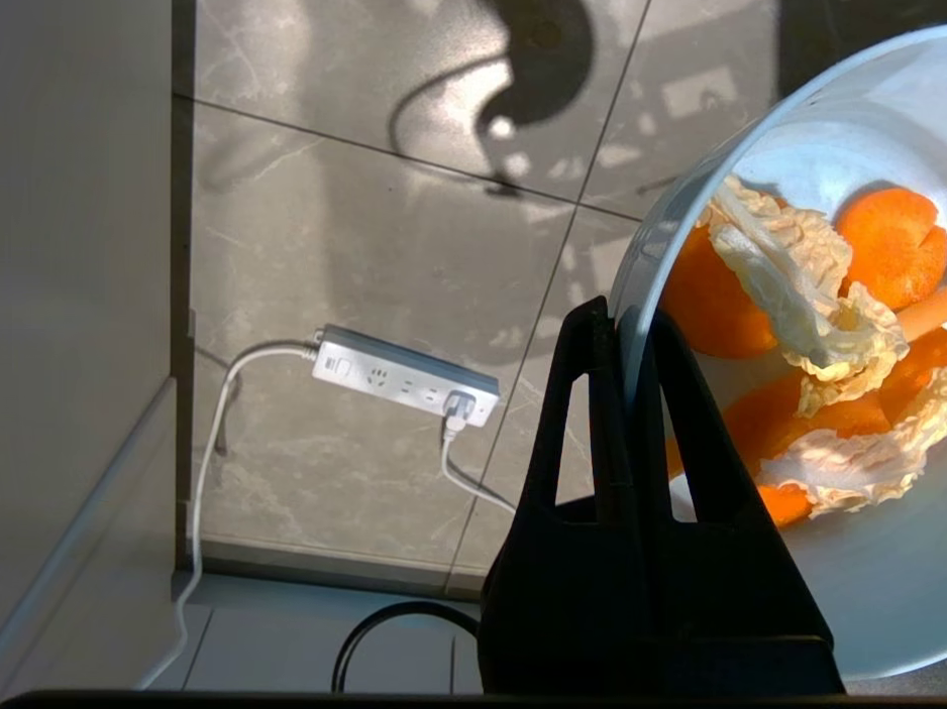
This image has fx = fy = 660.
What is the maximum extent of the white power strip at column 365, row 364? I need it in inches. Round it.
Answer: 8 in
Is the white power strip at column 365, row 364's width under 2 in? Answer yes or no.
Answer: No
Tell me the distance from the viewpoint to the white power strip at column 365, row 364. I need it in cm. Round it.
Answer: 73 cm
